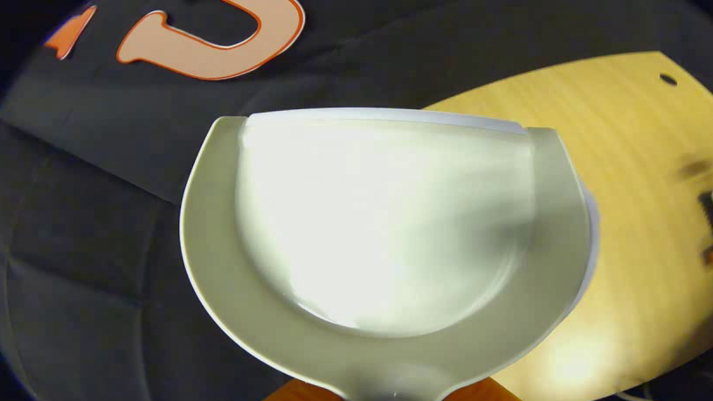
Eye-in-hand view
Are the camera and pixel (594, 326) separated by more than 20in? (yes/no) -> No
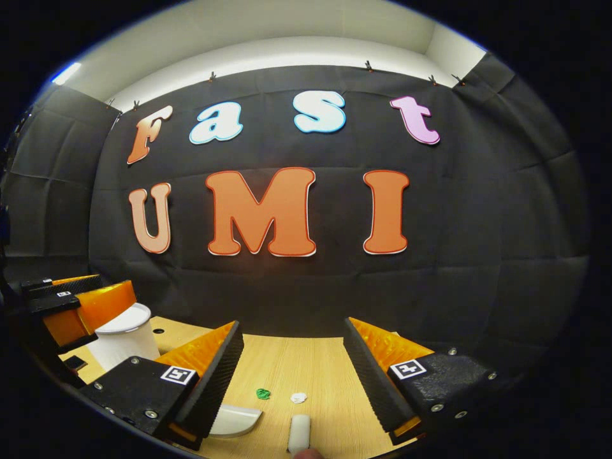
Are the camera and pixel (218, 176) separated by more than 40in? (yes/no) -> No
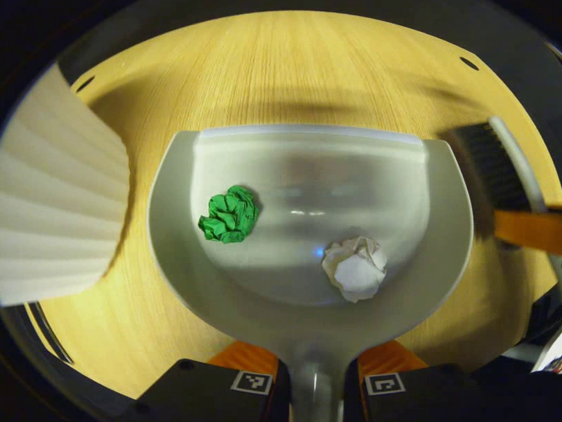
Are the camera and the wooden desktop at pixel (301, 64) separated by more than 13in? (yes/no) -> No
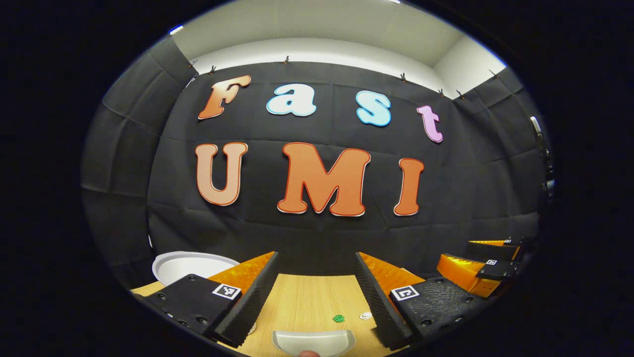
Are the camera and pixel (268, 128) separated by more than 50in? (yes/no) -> No
